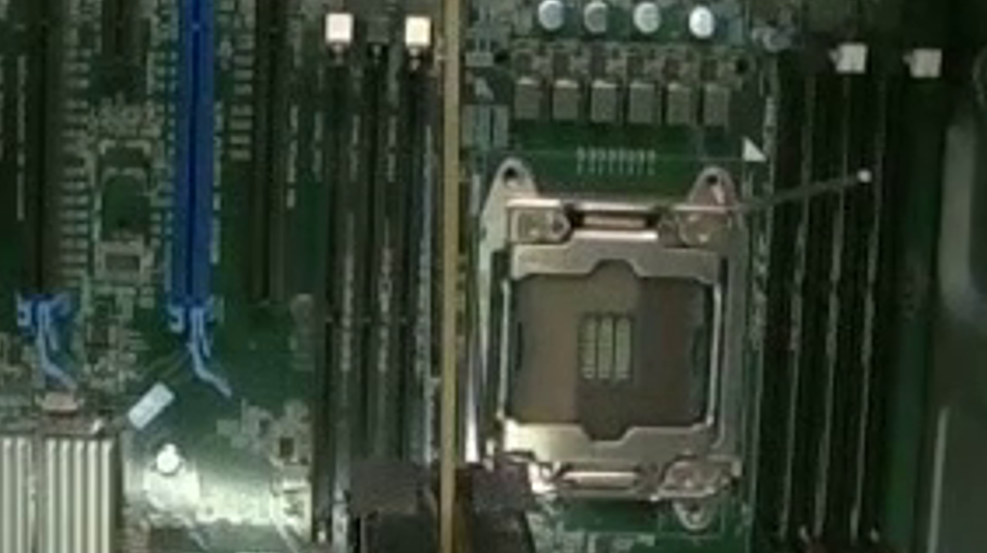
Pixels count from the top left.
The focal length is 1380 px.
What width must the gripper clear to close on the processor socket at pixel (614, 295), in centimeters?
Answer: Something like 7.2cm.
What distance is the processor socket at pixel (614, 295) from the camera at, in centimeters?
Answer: Estimated at 38.2cm.
